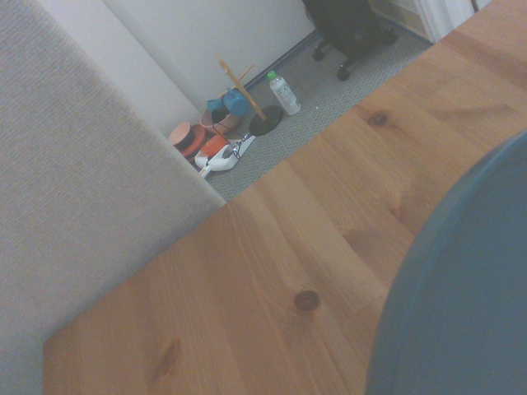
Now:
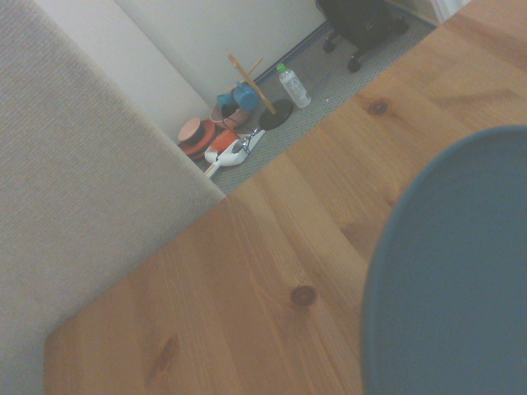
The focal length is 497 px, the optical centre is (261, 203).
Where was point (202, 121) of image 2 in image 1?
[192, 126]
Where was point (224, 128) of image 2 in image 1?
[214, 133]
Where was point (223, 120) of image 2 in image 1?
[213, 125]
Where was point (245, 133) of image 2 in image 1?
[235, 139]
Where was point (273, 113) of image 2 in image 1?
[263, 119]
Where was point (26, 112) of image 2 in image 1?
[33, 117]
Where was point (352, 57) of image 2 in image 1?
[342, 66]
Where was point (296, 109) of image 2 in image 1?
[286, 116]
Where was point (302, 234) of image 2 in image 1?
[305, 241]
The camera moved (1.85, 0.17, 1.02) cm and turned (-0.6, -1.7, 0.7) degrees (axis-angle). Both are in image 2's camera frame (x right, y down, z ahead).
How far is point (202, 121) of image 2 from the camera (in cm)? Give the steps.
Match in image 1: (192, 126)
Lens distortion: small
Corrected for the turn = (192, 126) rotated by (0.6, 1.7, -0.7) degrees = (206, 122)
Disparity in x = 206 - 202 = 4 px, too small to triangulate
Estimated depth ~ 257.3 cm
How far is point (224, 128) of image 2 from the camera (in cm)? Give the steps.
Match in image 1: (214, 133)
Lens distortion: small
Corrected for the turn = (214, 133) rotated by (0.6, 1.7, -0.7) degrees = (228, 128)
Disparity in x = 228 - 224 = 4 px, too small to triangulate
Estimated depth ~ 251.2 cm
